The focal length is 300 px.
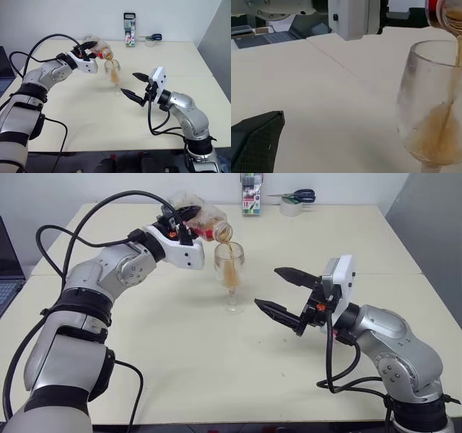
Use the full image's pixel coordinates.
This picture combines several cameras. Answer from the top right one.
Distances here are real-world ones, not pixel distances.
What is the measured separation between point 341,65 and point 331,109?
0.601 feet

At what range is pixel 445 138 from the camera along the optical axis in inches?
8.06

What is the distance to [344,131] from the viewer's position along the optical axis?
421mm

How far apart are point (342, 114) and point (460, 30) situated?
0.286 metres

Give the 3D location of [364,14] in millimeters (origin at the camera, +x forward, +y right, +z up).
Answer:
(227, 14, 55)

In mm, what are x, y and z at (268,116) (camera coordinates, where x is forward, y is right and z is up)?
(92, -24, -9)

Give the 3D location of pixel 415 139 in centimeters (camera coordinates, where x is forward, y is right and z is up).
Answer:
(21.7, 5.1, -4.0)

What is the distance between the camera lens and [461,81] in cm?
18.7

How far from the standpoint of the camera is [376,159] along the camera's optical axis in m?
0.366

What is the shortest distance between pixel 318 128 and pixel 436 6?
273 millimetres

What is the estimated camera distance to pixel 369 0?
0.743 feet

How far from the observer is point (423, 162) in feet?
0.740

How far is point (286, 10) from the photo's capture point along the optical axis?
0.277 metres

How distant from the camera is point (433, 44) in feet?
0.682

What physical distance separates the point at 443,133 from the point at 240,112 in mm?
352

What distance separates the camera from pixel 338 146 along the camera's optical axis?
39.1cm
